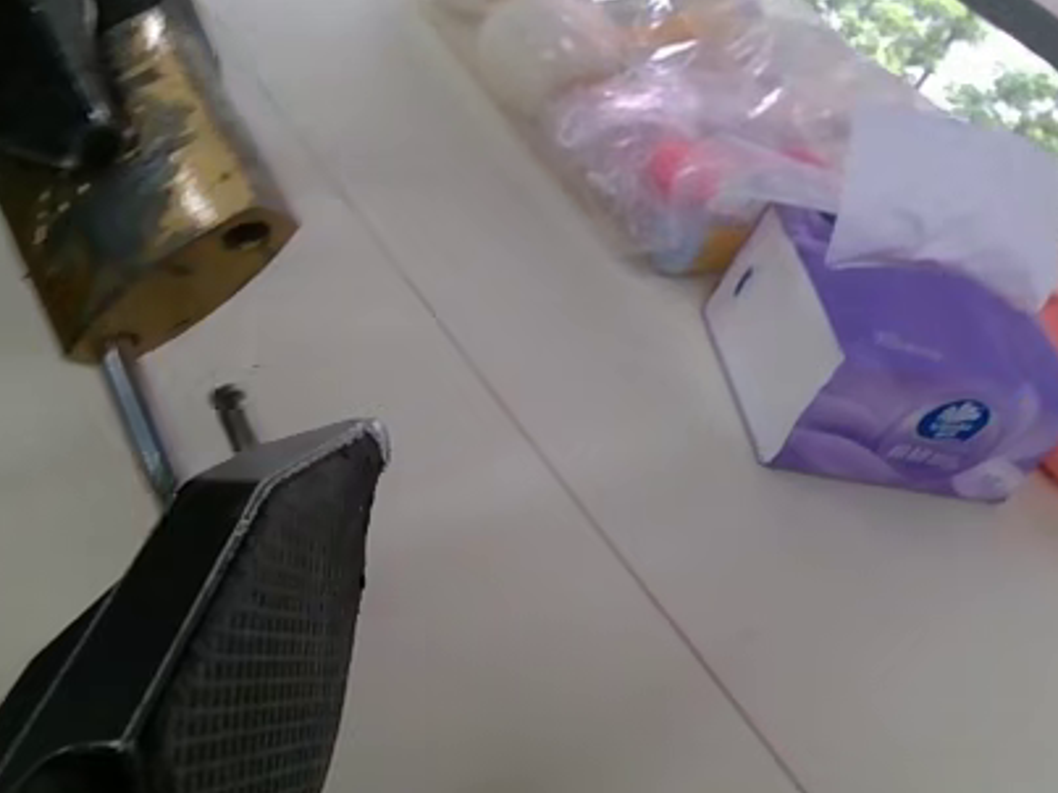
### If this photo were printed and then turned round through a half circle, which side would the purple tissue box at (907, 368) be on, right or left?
Left.

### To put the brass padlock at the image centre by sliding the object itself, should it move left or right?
Right.

